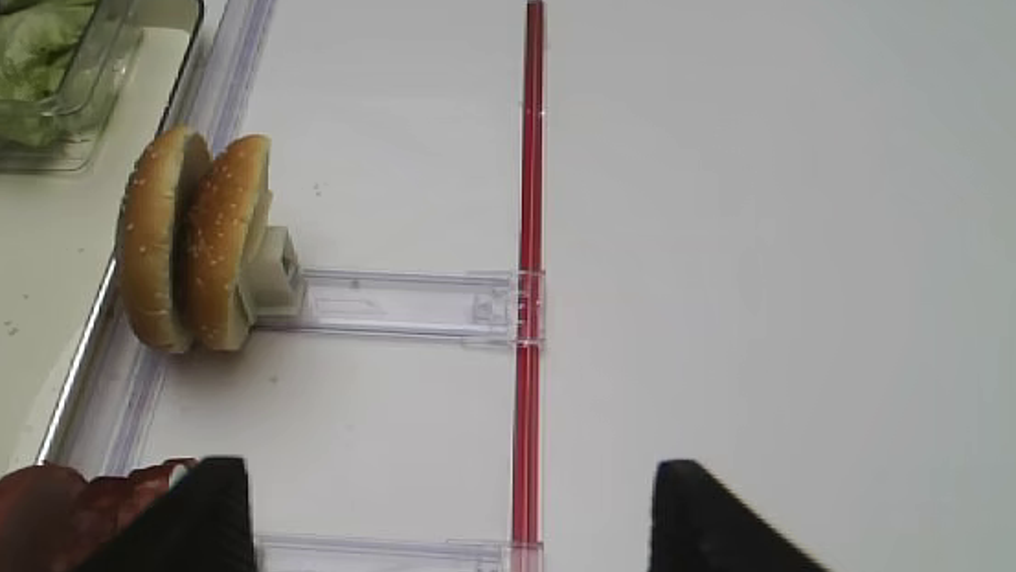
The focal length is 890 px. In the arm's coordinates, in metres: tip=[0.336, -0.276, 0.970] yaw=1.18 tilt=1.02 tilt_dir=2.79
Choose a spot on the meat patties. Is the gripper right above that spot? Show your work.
Meat patties: pixel (33, 536)
Where the gripper would land: below the picture
Error right in the picture ≈ -0.140 m
Error up in the picture ≈ 0.059 m
Picture right, in the arm's axes = (cos(yaw), sin(yaw)) = (cos(1.18), sin(1.18)) = (0.381, 0.925)
Picture up, in the arm's axes = (-sin(yaw), cos(yaw)) = (-0.925, 0.381)
Move = error right · picture right + error up · picture up = -0.140 · (0.381, 0.925) + 0.059 · (-0.925, 0.381) = (-0.108, -0.107) m
Target = tip + move = (0.336, -0.276) + (-0.108, -0.107) = (0.228, -0.383) m
Distance to move = √((-0.108)² + (-0.107)²) = 0.152 m
Lined up (within 0.02 m)? 0.152 ≥ 0.02, so no
